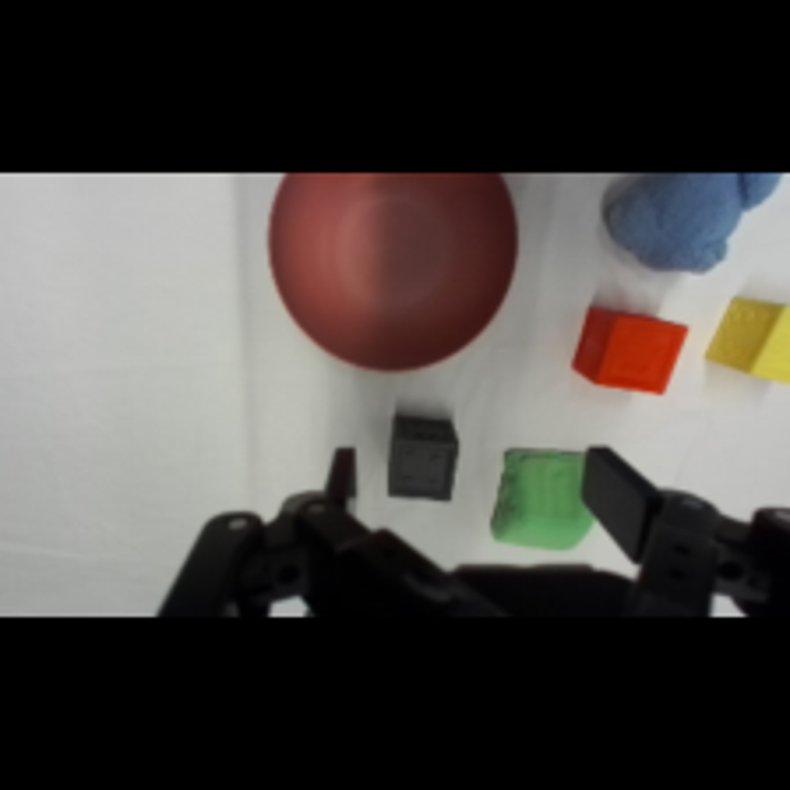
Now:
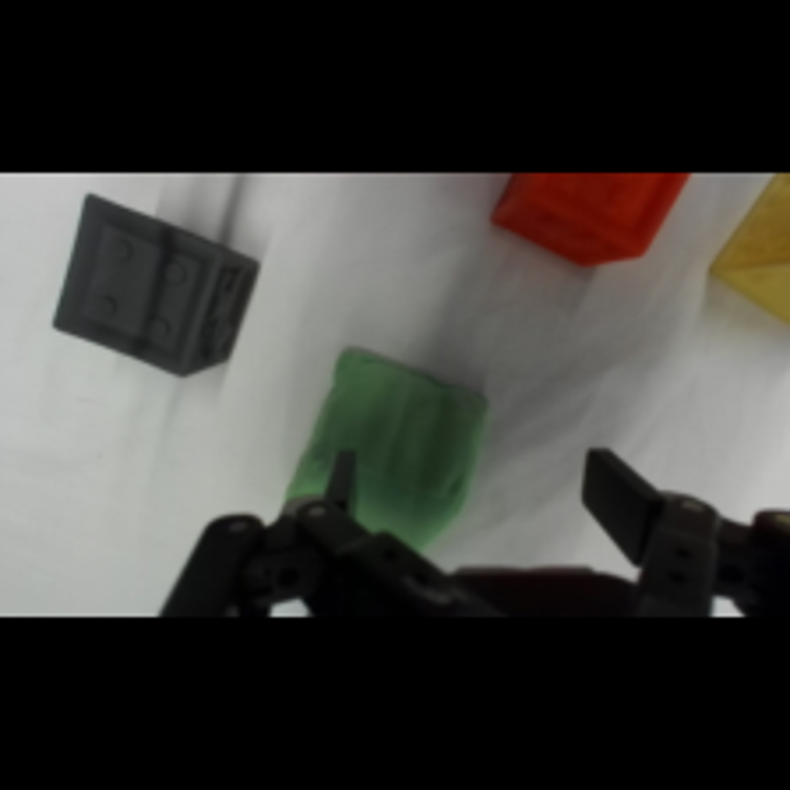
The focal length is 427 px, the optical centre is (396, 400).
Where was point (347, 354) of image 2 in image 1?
[509, 452]
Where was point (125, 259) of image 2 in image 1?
[412, 457]
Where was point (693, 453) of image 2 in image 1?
[718, 453]
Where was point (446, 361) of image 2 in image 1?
[561, 443]
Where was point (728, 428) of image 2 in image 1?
[737, 435]
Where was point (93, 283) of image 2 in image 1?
[400, 471]
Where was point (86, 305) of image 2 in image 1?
[399, 481]
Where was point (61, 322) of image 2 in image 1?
[390, 492]
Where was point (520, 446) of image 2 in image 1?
hidden
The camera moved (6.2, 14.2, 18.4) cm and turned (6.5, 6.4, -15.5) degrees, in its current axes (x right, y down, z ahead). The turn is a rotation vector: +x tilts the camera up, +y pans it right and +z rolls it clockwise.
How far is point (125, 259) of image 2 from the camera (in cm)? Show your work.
In image 1: (412, 457)
Lens distortion: small
Without the rotation = (412, 457) rotated by (-6.5, -6.4, 15.5) degrees = (342, 503)
Shift in y = 503 - 259 = 244 px
Pixels from centre = 503 - 400 = 103 px
Depth = (focal length * move down - pixels from centre * move ahead) / shift = (427 * 14.2 - 103 * 18.4) / 244 = (6063.4 - 1895.2) / 244 = 4168.2 / 244 = 17.1 cm
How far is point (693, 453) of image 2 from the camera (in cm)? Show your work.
In image 1: (718, 453)
Lens distortion: small
Without the rotation = (718, 453) rotated by (-6.5, -6.4, 15.5) degrees = (627, 572)
Shift in y = 572 - 453 = 119 px
Pixels from centre = 572 - 400 = 172 px
Depth = (focal length * move down - pixels from centre * move ahead) / shift = (427 * 14.2 - 172 * 18.4) / 119 = (6063.4 - 3164.8) / 119 = 2898.6 / 119 = 24.4 cm
